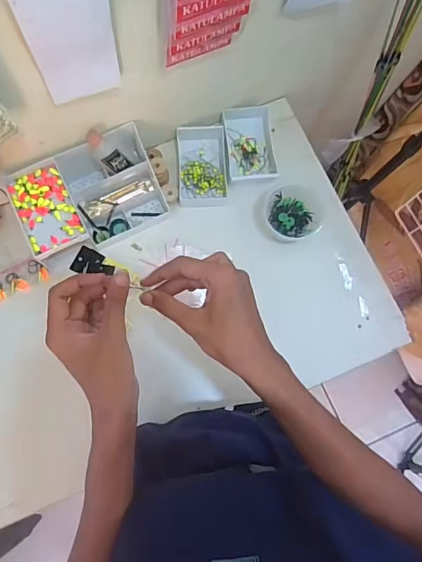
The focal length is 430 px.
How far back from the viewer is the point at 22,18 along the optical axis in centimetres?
39.6

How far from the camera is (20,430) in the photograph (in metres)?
0.675

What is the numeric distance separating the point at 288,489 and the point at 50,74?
512 millimetres

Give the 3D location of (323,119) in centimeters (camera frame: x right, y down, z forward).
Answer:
(27.2, -39.8, 107.6)

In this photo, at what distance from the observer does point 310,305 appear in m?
0.761

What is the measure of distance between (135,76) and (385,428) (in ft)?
4.302

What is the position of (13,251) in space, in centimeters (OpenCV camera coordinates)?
(-34.9, -5.2, 71.8)

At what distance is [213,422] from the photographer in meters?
0.520

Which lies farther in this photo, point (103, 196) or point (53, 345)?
point (103, 196)

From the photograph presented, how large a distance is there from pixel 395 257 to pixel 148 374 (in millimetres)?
914

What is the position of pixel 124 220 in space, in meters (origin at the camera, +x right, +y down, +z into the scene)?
(-0.152, -0.105, 0.727)

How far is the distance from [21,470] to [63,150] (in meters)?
0.518

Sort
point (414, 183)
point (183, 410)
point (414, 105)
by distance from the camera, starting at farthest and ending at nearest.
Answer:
1. point (414, 183)
2. point (414, 105)
3. point (183, 410)

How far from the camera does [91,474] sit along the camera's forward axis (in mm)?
376

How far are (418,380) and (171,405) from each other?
973 millimetres

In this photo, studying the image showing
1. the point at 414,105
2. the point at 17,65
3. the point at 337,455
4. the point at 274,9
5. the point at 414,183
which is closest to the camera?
the point at 337,455

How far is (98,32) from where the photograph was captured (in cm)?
44.5

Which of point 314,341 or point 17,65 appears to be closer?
point 17,65

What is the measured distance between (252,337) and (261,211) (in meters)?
0.407

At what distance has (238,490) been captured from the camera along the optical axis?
38.0cm

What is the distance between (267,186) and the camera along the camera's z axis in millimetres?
751

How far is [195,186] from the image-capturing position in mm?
761

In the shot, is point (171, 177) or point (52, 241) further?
point (171, 177)
